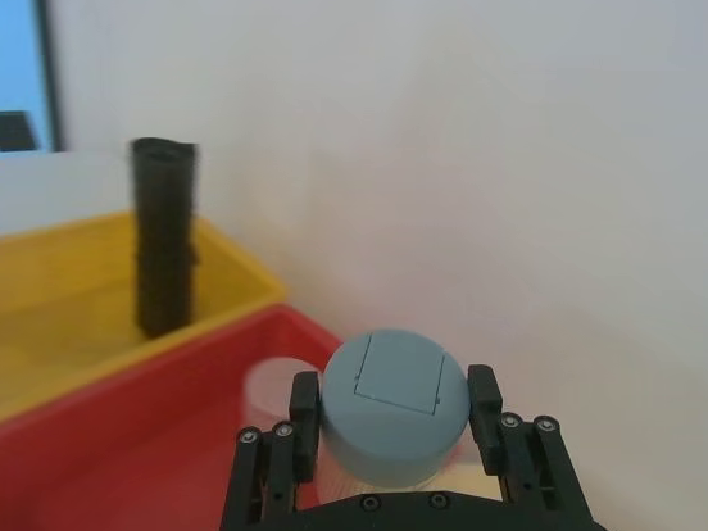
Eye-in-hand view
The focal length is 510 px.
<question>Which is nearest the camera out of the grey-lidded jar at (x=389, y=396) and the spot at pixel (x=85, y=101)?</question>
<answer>grey-lidded jar at (x=389, y=396)</answer>
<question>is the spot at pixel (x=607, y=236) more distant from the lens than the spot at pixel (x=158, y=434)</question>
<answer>No.</answer>
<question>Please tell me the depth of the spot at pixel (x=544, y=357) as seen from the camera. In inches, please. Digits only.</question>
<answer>12.7</answer>
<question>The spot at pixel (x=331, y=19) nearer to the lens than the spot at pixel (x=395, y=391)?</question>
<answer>No.</answer>
